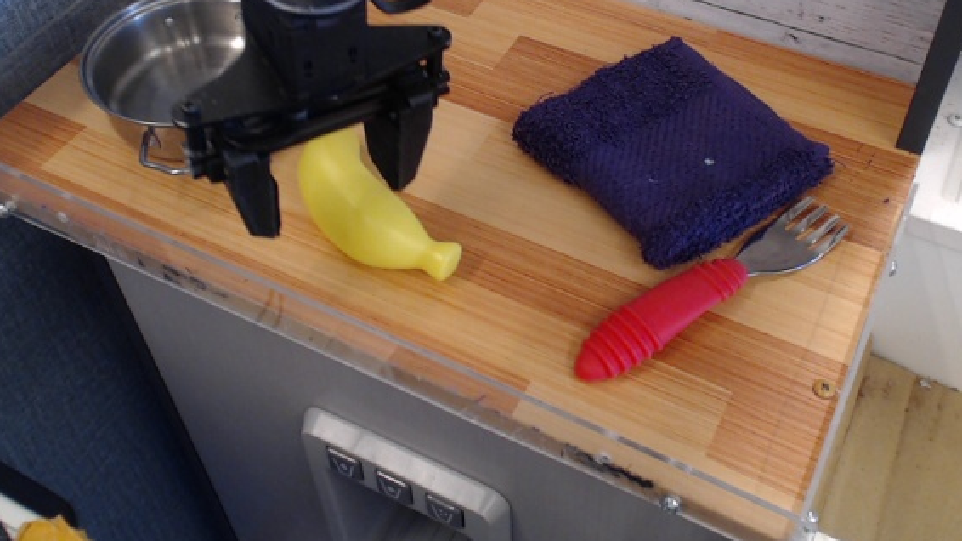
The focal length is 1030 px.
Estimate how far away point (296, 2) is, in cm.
31.7
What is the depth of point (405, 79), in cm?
38.1
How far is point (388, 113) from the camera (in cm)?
39.3
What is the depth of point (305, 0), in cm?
31.8
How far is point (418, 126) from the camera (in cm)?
39.0
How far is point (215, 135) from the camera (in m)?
0.352
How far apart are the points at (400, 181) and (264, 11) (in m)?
0.097
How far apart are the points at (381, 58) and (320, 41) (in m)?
0.036
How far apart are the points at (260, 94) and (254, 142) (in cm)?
1.9
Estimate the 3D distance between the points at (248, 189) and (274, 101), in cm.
3.5
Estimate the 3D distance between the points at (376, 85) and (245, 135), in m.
0.053
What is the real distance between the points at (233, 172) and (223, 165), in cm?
0.7
